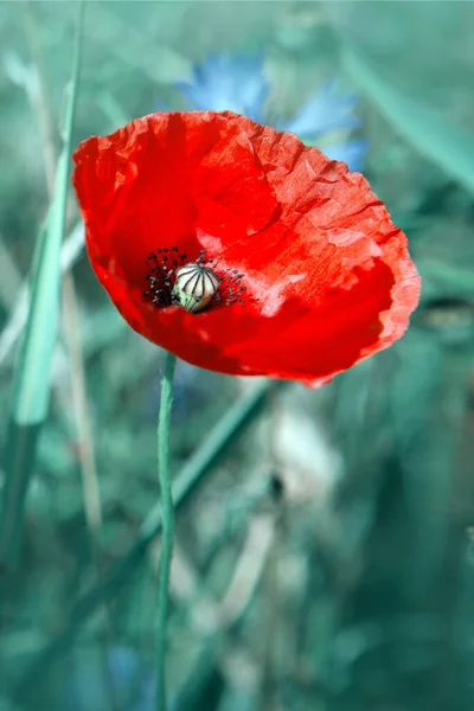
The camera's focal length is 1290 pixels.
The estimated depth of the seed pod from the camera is 26.0 cm.
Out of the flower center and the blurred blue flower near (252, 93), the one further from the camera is the blurred blue flower.
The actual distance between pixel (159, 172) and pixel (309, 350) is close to 4.7 cm.
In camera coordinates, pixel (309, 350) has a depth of 23.9 cm.
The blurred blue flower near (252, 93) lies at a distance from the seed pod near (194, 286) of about 10.2 cm.
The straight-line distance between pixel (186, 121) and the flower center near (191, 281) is 3.3 cm.
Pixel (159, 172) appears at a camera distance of 25.2 cm.
